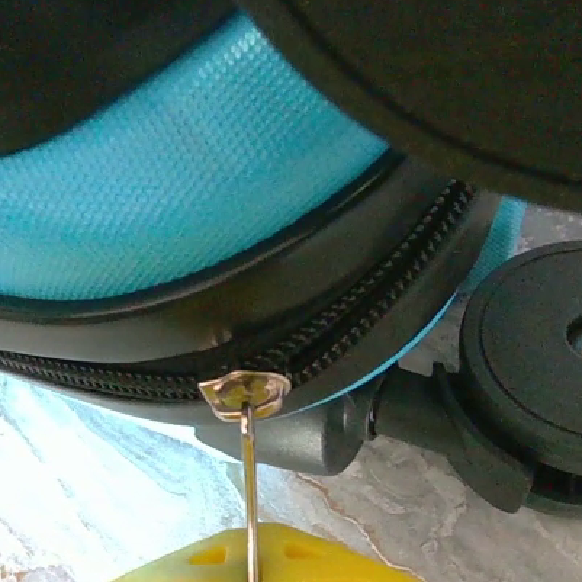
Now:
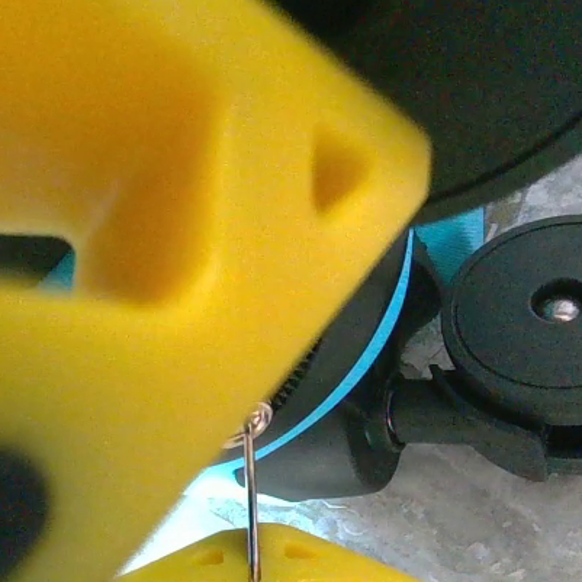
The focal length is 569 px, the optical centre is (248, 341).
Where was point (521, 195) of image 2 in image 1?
out of view
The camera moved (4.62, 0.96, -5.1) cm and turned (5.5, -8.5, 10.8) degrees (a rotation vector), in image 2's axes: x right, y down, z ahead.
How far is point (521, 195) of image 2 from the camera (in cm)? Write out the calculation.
Same point in image 1: out of view, so can't triangulate
Depth by eye ≈ 20.6 cm
